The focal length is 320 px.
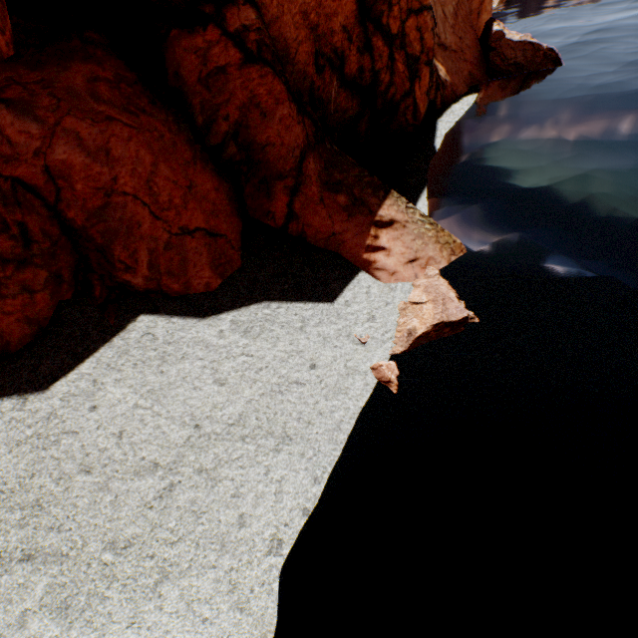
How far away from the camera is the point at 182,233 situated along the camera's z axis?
9055mm

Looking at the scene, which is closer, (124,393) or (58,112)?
(124,393)

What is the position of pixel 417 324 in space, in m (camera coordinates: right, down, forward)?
(2.79, 0.16, 9.08)

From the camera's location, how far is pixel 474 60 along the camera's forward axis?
22062mm

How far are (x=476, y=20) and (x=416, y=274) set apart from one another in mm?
32470

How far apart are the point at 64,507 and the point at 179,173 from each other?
859 centimetres

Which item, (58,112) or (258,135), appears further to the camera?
(258,135)

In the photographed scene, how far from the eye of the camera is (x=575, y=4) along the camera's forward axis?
34625 millimetres

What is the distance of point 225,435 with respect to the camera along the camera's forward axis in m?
7.15

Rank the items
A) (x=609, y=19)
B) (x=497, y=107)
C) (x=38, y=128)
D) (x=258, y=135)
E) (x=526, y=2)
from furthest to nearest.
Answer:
(x=526, y=2)
(x=609, y=19)
(x=497, y=107)
(x=258, y=135)
(x=38, y=128)

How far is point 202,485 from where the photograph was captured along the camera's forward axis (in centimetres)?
657

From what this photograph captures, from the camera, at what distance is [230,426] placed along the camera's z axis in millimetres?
7270

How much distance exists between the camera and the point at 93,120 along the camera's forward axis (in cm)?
845

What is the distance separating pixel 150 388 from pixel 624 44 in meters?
37.5

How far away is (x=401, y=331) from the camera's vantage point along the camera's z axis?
30.0 feet

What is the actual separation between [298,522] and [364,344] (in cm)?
454

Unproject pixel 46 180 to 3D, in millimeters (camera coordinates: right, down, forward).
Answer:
(-6844, -3466, 8008)

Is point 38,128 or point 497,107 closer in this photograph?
point 38,128

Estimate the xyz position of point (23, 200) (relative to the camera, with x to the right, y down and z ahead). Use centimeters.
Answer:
(-709, -284, 766)

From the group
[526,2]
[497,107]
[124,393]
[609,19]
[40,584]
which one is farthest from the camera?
[526,2]

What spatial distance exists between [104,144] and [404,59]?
14.2m

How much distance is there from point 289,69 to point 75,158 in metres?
8.49

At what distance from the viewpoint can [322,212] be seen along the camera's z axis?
1073 cm
